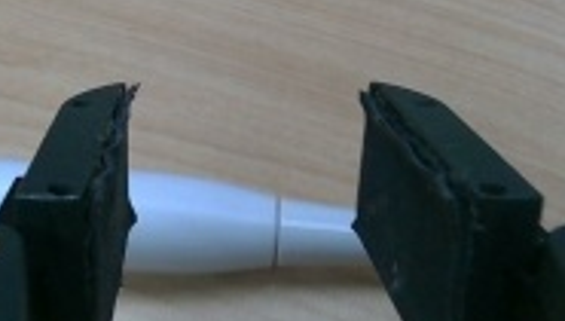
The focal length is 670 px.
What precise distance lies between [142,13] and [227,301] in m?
0.11

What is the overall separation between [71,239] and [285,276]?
10.3 cm

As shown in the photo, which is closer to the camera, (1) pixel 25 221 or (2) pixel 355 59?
(1) pixel 25 221

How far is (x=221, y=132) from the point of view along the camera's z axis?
0.636 feet

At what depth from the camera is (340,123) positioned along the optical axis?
198mm

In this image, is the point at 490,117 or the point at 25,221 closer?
the point at 25,221

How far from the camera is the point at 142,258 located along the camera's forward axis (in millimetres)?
157

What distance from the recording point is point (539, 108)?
0.670 feet

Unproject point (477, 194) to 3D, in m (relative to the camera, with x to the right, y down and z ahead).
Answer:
(0.020, 0.003, 0.074)

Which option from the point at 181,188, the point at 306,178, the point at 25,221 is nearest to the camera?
the point at 25,221

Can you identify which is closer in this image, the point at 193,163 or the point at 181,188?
the point at 181,188

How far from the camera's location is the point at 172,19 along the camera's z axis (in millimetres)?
219

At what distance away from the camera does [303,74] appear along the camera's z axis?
0.21 meters

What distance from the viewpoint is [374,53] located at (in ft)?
0.70

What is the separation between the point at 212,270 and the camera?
0.531 feet

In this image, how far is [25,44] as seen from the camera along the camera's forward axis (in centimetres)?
21.0

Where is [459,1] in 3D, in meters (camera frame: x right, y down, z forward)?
(0.059, -0.054, 0.229)

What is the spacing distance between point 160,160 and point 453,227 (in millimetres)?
123

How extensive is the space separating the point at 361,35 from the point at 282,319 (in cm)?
9.9

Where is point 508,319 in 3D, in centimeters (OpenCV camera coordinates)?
(2.4, 1.7, 7.8)

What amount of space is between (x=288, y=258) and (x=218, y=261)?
0.02 metres

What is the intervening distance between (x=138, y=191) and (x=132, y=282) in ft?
0.08

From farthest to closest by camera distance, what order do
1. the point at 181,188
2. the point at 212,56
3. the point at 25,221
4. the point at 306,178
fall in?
the point at 212,56
the point at 306,178
the point at 181,188
the point at 25,221
